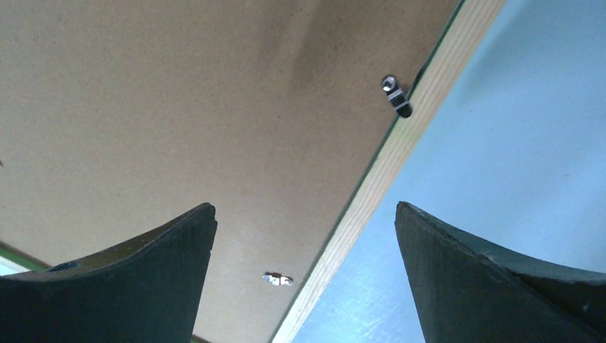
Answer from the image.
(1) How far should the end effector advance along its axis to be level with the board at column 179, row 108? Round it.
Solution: 7 centimeters.
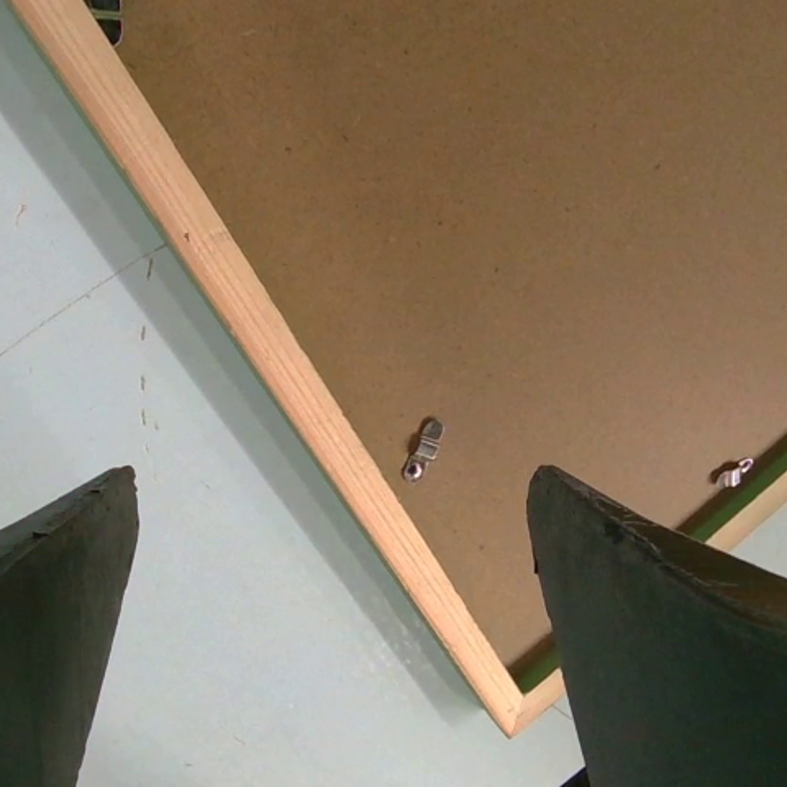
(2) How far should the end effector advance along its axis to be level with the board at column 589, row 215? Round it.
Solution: 13 centimeters.
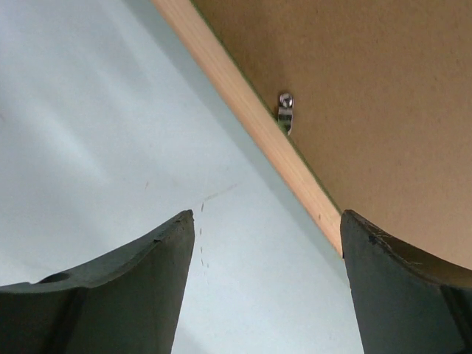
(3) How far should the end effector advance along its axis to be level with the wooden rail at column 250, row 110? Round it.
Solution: 5 centimeters.
